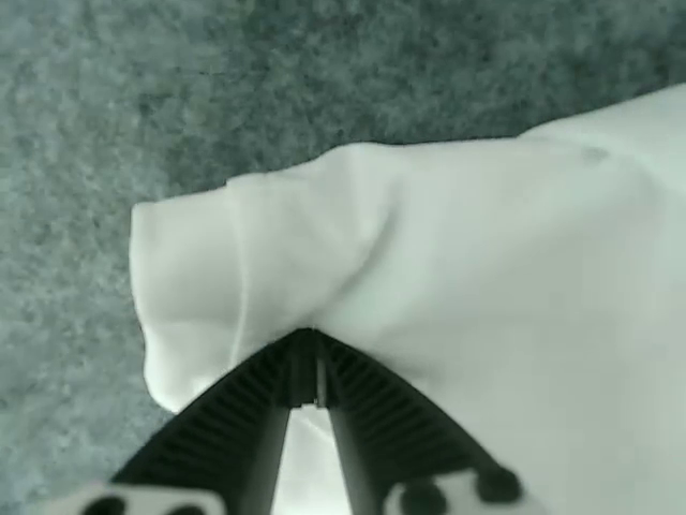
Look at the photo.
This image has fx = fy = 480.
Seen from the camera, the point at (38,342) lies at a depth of one hundred twenty-two millimetres.
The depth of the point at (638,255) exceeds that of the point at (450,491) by thirty-nine millimetres.
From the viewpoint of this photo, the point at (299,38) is ninety-six millimetres away.
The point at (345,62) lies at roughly ninety-eight millimetres from the camera.
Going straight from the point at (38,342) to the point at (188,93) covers seventy-four millimetres.
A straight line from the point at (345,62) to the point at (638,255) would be ninety-one millimetres long.
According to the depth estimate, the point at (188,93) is one hundred millimetres from the camera.
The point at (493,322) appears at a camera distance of one hundred thirty-six millimetres.
